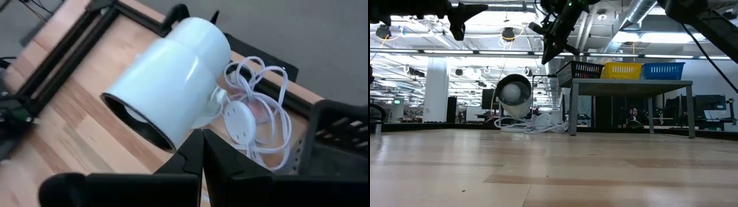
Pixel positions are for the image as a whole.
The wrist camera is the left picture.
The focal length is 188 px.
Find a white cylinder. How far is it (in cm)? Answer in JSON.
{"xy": [172, 75], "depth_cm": 19.3}
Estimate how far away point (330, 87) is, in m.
1.04
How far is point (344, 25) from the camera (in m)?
1.11
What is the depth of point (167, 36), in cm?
23.7
